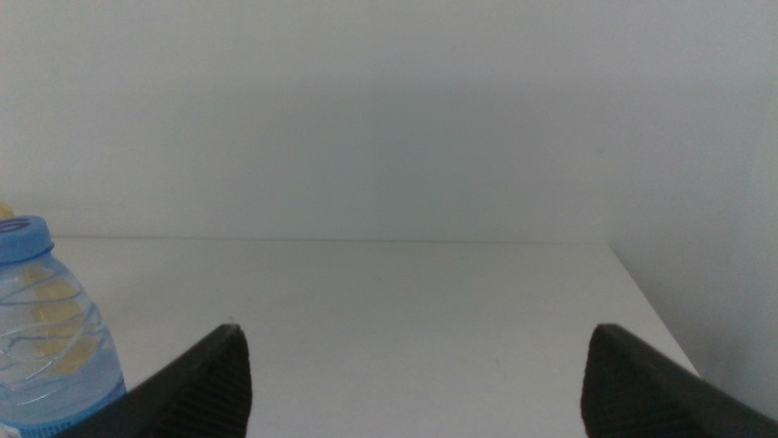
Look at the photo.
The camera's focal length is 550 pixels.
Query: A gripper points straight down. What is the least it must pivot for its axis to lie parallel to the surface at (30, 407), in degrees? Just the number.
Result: 1
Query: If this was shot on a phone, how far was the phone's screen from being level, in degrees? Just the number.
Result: 68
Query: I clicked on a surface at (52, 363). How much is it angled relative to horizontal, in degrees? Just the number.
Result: 78
